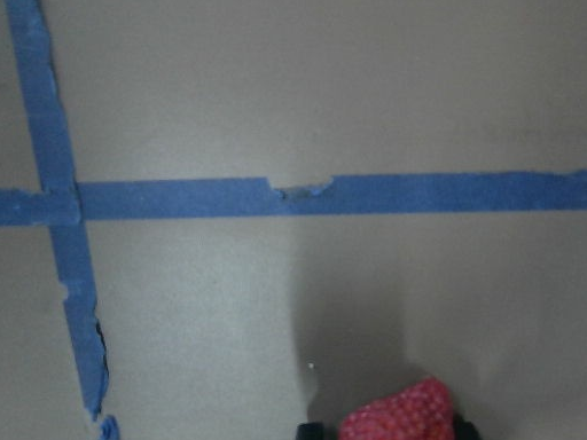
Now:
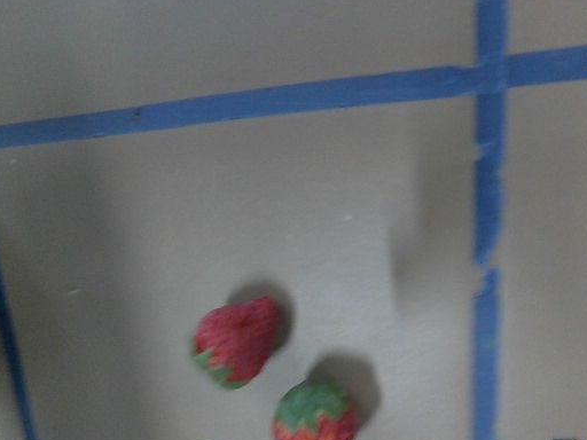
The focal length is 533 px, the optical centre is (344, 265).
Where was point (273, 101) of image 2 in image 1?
out of view
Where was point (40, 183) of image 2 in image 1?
out of view
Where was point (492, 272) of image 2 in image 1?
[110, 420]
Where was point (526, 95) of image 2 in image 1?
[106, 231]
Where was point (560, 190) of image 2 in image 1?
[162, 336]
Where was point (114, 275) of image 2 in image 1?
out of view
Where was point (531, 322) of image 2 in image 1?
out of view
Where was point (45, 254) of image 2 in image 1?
out of view
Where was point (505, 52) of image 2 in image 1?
[71, 179]
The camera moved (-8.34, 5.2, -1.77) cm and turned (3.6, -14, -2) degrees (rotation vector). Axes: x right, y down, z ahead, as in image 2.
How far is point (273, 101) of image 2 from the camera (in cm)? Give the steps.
In image 1: out of view, so can't triangulate
Depth ≈ 19.4 cm
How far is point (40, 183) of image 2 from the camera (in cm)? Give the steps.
In image 1: out of view, so can't triangulate
Depth ≈ 23.9 cm
